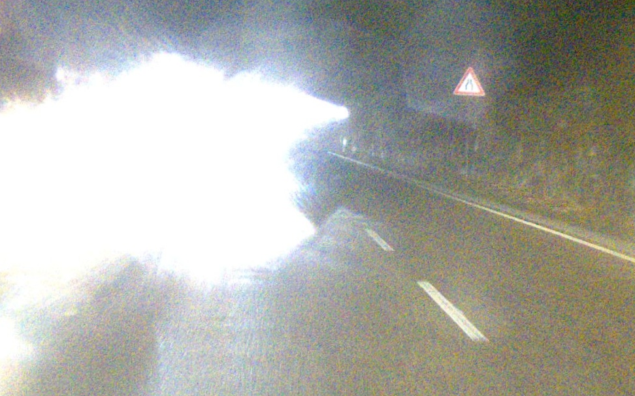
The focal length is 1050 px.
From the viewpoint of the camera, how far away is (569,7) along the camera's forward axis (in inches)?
1260

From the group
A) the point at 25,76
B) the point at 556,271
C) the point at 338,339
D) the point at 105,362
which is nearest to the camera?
the point at 105,362

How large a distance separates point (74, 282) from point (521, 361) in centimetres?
438

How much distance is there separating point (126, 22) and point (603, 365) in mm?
5566

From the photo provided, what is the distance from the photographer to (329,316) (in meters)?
8.93

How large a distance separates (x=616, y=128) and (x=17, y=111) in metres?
11.7

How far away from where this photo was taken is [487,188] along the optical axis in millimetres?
24844

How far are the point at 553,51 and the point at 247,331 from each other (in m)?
27.9

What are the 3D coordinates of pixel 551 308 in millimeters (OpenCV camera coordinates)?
(2068, 934, 9435)

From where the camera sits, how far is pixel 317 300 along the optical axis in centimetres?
964

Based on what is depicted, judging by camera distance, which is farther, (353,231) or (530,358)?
(353,231)

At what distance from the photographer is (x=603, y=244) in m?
14.7

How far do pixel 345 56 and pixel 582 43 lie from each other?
112ft

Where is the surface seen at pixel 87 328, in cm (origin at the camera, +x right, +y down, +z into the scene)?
(-176, 95, 819)

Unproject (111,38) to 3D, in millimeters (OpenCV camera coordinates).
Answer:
(-2046, -1511, 10385)

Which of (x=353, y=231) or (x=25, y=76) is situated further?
(x=353, y=231)

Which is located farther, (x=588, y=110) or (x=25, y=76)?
(x=588, y=110)

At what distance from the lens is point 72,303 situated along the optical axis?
30.2 ft

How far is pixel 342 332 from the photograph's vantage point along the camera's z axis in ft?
27.0

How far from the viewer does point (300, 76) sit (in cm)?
6680

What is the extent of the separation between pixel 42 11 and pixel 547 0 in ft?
83.9

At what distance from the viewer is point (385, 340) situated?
25.8 feet

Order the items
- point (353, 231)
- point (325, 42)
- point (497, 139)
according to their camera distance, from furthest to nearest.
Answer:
point (325, 42)
point (497, 139)
point (353, 231)
